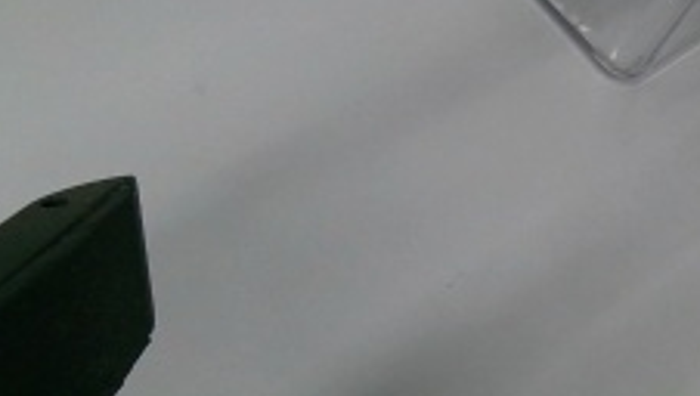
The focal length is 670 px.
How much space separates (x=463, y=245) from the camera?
160mm

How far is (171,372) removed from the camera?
14.9cm

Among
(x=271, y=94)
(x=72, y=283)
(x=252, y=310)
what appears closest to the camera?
(x=72, y=283)

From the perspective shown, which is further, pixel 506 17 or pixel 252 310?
pixel 506 17

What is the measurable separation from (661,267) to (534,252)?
0.032 meters

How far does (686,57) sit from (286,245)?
12.3cm

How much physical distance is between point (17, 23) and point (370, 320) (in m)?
0.119

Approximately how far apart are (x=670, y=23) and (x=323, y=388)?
0.139 m

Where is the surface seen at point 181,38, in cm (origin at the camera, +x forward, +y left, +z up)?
(18.2, 4.3, 4.2)

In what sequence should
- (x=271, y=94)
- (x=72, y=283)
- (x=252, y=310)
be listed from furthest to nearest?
(x=271, y=94)
(x=252, y=310)
(x=72, y=283)

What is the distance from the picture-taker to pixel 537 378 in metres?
0.148

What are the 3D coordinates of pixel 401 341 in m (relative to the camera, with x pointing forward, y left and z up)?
(0.151, -0.012, -0.032)

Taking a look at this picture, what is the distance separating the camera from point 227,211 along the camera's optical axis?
0.536ft

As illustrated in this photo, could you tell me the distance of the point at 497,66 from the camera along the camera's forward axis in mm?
179

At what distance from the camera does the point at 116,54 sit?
0.180 m

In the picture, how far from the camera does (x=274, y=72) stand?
0.178 meters

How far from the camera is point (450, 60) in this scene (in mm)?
180

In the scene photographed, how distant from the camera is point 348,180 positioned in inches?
6.55

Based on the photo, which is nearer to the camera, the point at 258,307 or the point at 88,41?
the point at 258,307

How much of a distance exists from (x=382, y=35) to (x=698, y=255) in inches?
3.95

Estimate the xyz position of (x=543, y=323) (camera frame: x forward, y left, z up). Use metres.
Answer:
(0.152, -0.045, -0.029)

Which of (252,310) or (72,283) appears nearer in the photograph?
(72,283)

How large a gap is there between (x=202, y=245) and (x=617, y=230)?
0.329 ft
